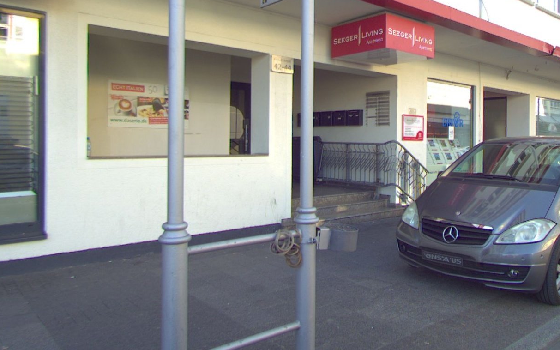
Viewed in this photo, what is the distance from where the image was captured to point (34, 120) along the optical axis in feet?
17.7

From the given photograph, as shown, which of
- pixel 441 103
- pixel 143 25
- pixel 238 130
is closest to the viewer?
pixel 143 25

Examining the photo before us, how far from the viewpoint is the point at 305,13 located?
9.08ft

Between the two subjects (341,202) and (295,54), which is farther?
(341,202)

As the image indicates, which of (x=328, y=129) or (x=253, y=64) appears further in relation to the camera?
(x=328, y=129)

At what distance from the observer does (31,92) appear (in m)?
5.36

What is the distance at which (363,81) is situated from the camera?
952 centimetres

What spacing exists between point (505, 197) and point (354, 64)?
14.1 ft

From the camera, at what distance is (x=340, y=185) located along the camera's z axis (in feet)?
32.5

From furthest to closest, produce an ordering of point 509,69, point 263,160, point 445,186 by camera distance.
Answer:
1. point 509,69
2. point 263,160
3. point 445,186

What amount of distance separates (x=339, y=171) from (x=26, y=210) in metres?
6.25

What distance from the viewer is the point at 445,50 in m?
9.53

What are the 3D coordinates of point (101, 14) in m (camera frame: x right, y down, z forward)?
(-2.08, -1.82, 5.52)

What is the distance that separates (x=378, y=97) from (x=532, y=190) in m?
5.09

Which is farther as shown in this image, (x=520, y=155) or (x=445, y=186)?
(x=520, y=155)

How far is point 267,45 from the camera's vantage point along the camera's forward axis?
6.89 m

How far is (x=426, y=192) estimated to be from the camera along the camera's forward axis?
203 inches

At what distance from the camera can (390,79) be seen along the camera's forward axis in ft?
29.1

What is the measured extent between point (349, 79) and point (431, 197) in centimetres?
536

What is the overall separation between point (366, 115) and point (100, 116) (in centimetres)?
503

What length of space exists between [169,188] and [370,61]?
5.13 metres

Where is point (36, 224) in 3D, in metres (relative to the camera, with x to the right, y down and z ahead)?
(-2.62, 0.51, 5.36)

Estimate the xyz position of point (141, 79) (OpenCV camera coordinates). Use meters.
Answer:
(-2.30, -1.55, 7.88)
